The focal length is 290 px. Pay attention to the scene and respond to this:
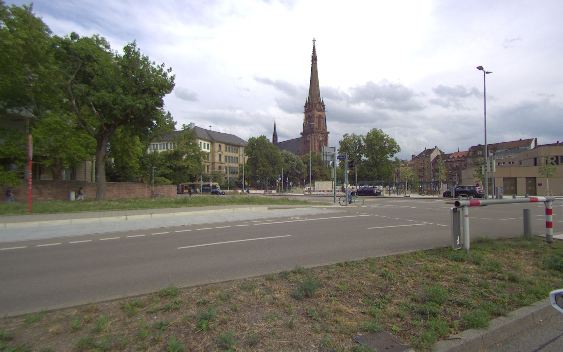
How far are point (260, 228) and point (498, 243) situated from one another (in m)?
6.18

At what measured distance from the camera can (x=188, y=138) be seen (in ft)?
213

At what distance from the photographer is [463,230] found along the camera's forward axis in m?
5.58

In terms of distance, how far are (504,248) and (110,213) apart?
1473cm

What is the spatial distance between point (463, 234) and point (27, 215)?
1628cm

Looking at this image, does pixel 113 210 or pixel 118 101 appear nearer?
pixel 113 210

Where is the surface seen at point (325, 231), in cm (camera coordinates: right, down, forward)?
(122, 151, 854)

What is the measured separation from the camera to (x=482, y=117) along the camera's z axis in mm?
28454

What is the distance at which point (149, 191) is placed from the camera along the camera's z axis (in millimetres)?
43991

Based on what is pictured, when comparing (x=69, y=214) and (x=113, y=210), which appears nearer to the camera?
(x=69, y=214)

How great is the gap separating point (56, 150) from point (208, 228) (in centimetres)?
2856

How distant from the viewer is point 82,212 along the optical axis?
13.9m

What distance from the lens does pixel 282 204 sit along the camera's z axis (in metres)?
18.4

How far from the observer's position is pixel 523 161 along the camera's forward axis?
2004 inches

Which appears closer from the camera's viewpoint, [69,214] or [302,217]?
[302,217]

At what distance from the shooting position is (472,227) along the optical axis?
5.94 meters

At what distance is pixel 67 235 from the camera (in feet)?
31.2

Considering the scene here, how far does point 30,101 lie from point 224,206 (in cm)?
3382

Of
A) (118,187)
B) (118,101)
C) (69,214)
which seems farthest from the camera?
(118,187)

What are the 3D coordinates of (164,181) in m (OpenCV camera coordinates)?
(-19.98, 0.50, 48.50)

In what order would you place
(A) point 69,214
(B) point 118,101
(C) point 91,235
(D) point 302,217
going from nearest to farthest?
(C) point 91,235 → (D) point 302,217 → (A) point 69,214 → (B) point 118,101

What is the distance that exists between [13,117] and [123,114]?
31.9 meters

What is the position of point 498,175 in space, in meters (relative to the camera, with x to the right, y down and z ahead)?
(35.58, -0.46, 47.84)
